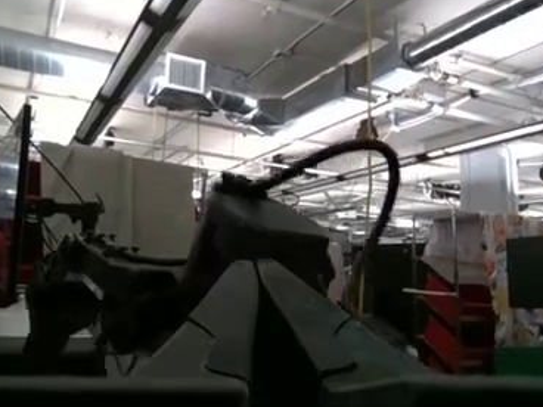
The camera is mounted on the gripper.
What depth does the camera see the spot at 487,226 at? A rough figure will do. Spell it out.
Three hundred seventy-nine centimetres
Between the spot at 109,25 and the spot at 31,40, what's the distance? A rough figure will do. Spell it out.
Sixty centimetres
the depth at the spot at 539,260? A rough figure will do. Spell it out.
Two hundred eighty-eight centimetres
